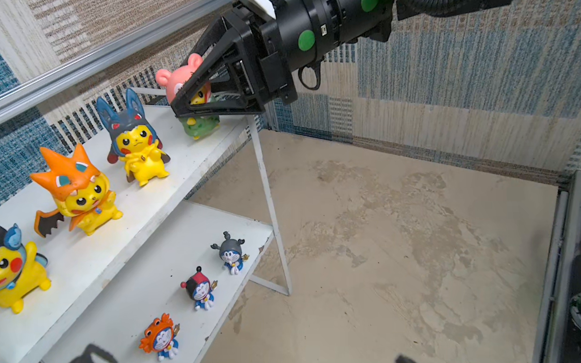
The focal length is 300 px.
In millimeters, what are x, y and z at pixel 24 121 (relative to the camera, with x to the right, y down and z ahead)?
(-464, -99, 469)

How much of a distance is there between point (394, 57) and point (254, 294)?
22.07 inches

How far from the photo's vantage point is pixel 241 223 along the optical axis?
1.487 ft

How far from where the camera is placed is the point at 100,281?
7.63 inches

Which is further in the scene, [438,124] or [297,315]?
[438,124]

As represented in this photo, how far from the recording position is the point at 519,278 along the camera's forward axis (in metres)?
0.52

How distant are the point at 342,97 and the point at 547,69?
392 millimetres

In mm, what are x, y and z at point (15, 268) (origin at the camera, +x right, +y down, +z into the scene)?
(-175, 51, 164)

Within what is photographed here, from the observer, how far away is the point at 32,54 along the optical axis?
45.8cm

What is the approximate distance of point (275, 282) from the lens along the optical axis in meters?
0.56

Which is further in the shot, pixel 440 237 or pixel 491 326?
pixel 440 237

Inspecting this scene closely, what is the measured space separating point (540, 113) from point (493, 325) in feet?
1.29

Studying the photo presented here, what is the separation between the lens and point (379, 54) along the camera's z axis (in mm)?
734

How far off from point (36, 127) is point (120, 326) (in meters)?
0.38

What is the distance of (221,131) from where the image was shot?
1.021 ft

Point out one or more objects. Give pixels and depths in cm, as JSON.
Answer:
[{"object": "pink-and-green figurine", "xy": [175, 80], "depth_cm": 25.9}]

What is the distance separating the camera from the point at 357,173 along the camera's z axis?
0.76m
